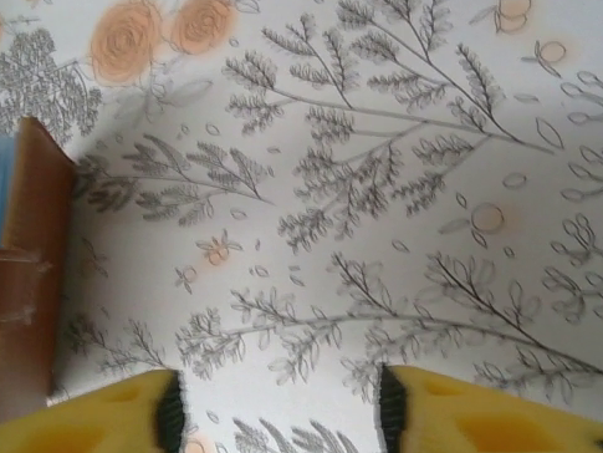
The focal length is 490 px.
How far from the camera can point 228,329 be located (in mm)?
179

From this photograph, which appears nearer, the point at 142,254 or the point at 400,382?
the point at 400,382

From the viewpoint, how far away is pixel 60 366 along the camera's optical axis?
0.205m

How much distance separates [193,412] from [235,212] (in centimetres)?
7.6

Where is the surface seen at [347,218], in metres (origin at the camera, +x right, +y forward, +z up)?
(0.015, 0.168, 0.003)

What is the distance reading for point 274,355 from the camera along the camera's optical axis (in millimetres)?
171

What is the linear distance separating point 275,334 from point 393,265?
0.048 meters

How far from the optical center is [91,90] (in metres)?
0.218

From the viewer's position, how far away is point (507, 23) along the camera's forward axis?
0.156 meters

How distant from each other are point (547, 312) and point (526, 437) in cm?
8.0

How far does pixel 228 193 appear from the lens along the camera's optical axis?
0.185 meters

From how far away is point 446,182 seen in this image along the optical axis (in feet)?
0.516

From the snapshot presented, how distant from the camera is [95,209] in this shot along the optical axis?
0.684 feet

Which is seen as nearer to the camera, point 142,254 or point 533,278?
point 533,278

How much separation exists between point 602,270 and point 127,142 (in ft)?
0.591

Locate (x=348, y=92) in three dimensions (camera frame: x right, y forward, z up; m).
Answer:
(0.017, 0.173, 0.048)

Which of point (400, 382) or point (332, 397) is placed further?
point (332, 397)

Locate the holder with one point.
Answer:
(34,243)
